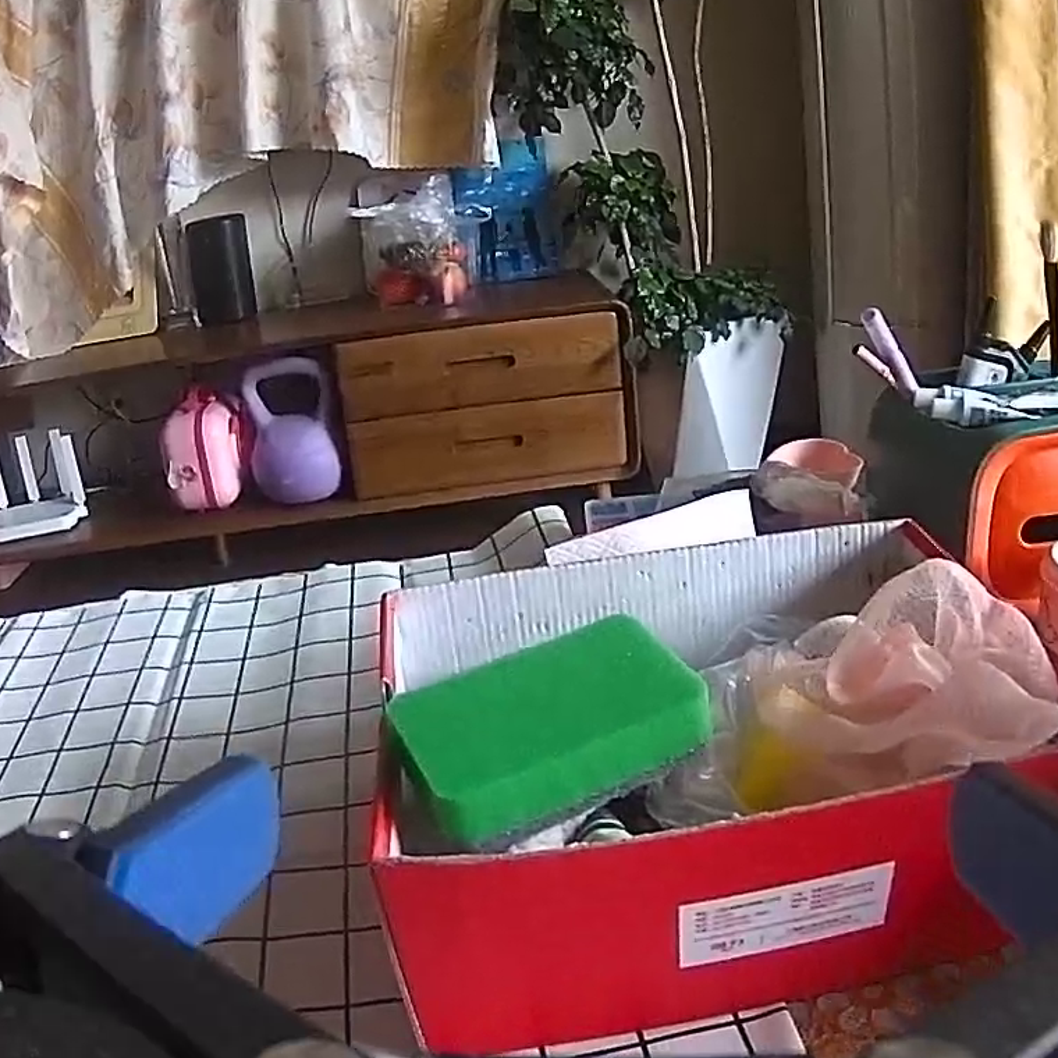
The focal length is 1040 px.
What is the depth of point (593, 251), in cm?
194.2
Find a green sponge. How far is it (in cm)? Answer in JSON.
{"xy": [529, 737], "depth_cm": 34.7}
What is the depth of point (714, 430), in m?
1.86
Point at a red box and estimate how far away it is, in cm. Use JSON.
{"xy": [568, 944], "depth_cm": 32.5}
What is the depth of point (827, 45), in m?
1.64
